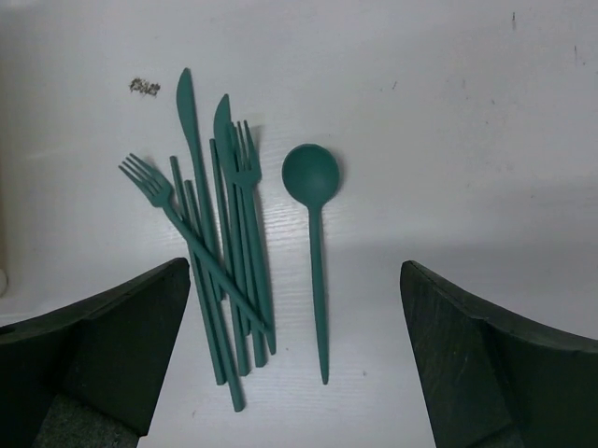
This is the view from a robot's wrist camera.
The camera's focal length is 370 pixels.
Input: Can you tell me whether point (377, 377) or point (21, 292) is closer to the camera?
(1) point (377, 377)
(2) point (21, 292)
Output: 1
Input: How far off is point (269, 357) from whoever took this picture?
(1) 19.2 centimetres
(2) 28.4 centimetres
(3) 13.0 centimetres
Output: 2
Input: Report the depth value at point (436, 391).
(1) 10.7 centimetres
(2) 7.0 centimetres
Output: 1
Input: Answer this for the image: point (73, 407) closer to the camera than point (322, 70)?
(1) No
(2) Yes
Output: 2
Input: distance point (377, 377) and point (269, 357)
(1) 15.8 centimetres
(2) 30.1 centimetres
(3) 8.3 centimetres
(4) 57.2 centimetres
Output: 3
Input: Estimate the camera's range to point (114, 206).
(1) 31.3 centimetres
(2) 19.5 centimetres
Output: 1
